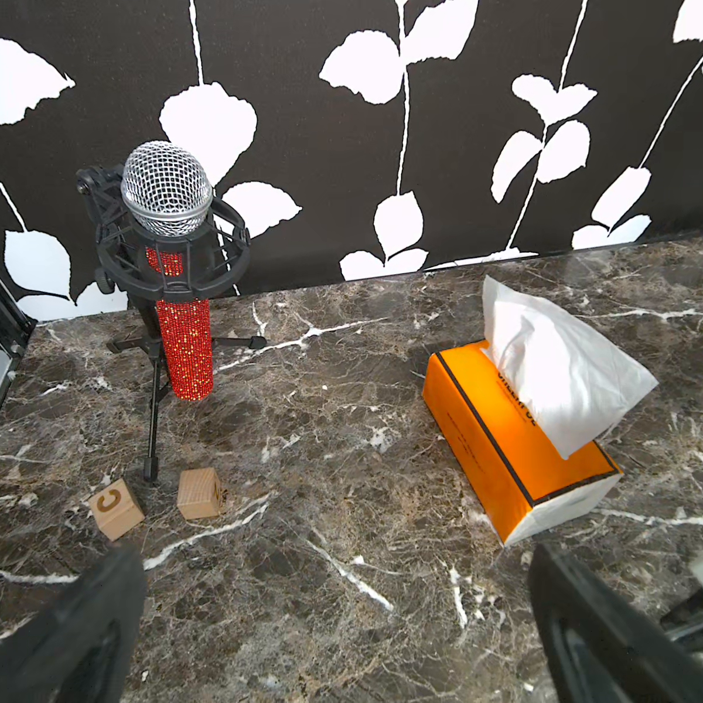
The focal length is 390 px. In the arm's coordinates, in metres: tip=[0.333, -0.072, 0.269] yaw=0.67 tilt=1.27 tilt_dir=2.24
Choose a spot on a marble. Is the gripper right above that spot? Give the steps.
Marble: at (331, 426)
Going straight down, the gripper lands: below the image
Error right in the image ≈ -0.002 m
Error up in the image ≈ 0.208 m
Image right, in the arm's axes = (cos(yaw), sin(yaw)) = (cos(0.67), sin(0.67)) = (0.784, 0.621)
Image up, in the arm's axes = (-sin(yaw), cos(yaw)) = (-0.621, 0.784)
Move = error right × image right + error up × image up = -0.002 × (0.784, 0.621) + 0.208 × (-0.621, 0.784) = (-0.131, 0.162) m
New position = tip + move = (0.333, -0.072) + (-0.131, 0.162) = (0.202, 0.090) m
Length of the move = √((-0.131)² + 0.162²) = 0.208 m
Lined up (within 0.02 m)? 0.208 ≥ 0.02, so no
